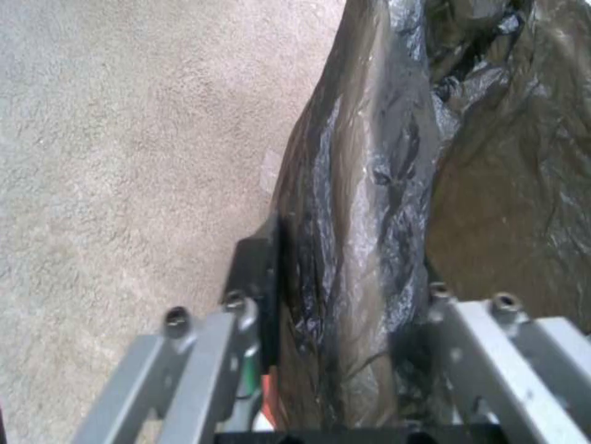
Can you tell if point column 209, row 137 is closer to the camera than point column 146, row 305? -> no
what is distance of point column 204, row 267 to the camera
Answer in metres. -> 0.278 m
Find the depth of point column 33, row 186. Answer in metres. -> 0.238 m
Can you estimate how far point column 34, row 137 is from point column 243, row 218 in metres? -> 0.182 m
